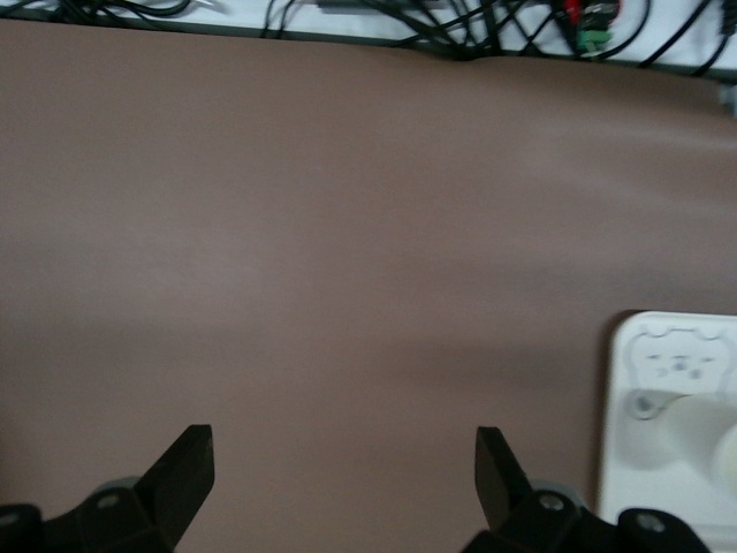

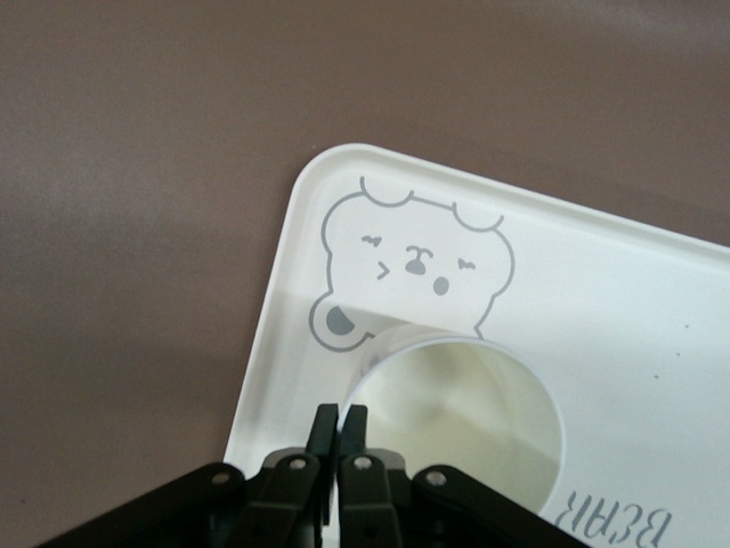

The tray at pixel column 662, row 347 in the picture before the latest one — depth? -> 411 millimetres
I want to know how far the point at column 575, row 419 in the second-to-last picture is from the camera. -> 415 millimetres
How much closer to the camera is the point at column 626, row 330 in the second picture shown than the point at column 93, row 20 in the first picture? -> 166 millimetres
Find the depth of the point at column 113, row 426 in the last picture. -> 220 millimetres
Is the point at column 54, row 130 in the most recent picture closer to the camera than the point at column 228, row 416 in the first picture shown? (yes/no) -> yes
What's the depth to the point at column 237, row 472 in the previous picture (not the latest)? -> 412 millimetres
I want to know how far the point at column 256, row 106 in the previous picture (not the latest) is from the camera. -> 403 millimetres
